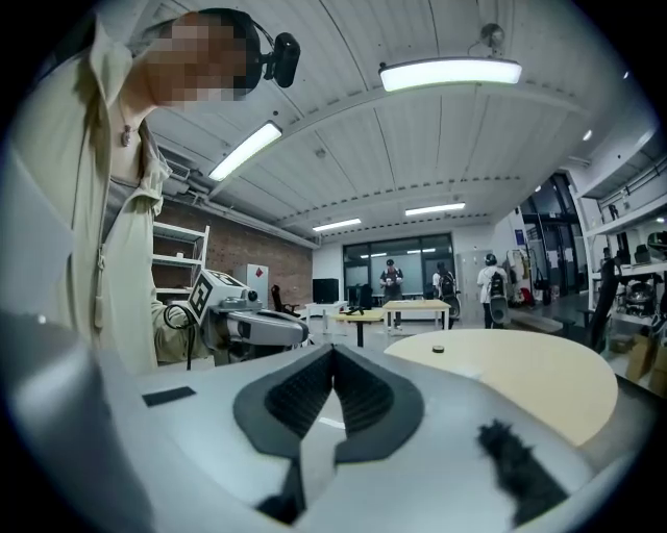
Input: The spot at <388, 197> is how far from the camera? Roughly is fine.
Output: 2.8 meters
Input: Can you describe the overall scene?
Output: This is a wide fisheye view of a workshop-like room with a white ribbed ceiling, long bright lights and shelves along the sides. A person in a pale jacket stands close by on the left, and a few other people are further back near some tables. A gripper's dark jaws are in the foreground, with a pale rounded table just beyond.
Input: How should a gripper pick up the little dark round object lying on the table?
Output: Close the jaws gently around its sides, keeping them just above the tabletop.
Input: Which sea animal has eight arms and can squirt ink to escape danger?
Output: An octopus has eight arms and can squirt ink to get away from predators.
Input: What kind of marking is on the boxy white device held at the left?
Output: A black and white square marker pattern
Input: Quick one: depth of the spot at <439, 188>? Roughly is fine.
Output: 2.4 meters
